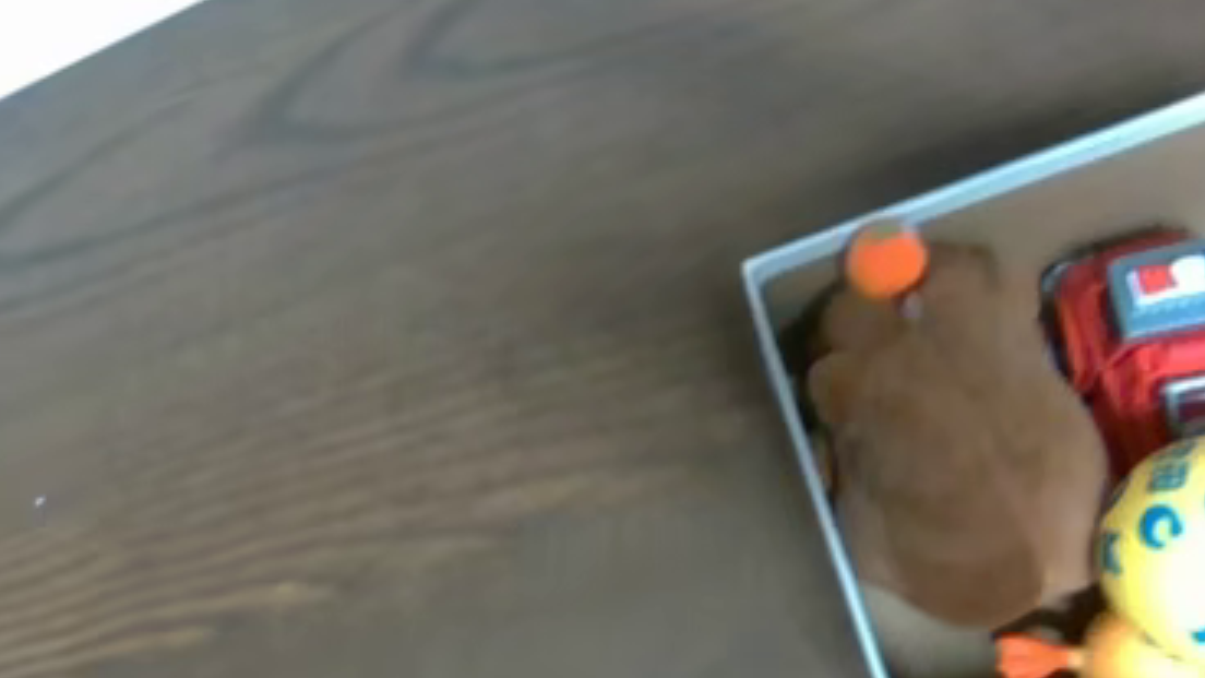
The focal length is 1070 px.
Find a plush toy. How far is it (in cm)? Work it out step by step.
Position in the image: (944, 404)
Edge pixels: (896, 235), (1011, 618)
Apparent span = sqrt((1011 - 896)^2 + (618 - 235)^2) = 400 px
Physical span ≈ 11.7 cm
Depth = focal length * physical span / apparent span = 1070 * 11.7 / 400 = 31.3 cm
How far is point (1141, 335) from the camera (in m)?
0.319
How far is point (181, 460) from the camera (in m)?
0.497
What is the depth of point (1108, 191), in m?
0.336
